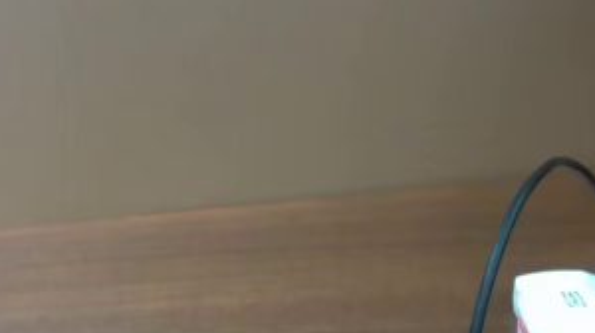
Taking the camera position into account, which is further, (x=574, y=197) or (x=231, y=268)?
(x=574, y=197)

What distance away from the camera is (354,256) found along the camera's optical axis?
518 millimetres

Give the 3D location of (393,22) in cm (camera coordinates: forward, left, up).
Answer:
(57.8, -8.1, 12.3)

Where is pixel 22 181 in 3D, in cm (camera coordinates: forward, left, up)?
(63.3, 28.0, -1.5)

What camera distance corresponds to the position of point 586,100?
605 mm

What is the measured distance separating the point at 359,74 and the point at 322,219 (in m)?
0.134

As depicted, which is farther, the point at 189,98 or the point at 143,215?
the point at 143,215

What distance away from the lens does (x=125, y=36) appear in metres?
0.580

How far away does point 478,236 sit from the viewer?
529mm

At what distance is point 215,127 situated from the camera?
612 mm

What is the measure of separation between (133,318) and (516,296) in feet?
0.869

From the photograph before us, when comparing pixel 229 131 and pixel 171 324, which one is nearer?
pixel 171 324

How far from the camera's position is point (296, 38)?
58.2 cm

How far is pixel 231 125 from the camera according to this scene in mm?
611

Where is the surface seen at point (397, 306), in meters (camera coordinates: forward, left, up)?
(0.446, -0.068, -0.097)

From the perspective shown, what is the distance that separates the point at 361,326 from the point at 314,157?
22.6cm

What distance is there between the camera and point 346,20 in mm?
577

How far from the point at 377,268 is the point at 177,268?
0.166 m

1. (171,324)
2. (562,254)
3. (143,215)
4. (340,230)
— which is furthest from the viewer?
(143,215)

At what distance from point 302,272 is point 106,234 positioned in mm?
216

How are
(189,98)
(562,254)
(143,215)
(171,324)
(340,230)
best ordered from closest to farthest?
1. (171,324)
2. (562,254)
3. (340,230)
4. (189,98)
5. (143,215)

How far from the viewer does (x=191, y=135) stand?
61.5 centimetres

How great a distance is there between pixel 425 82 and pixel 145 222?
29.5cm
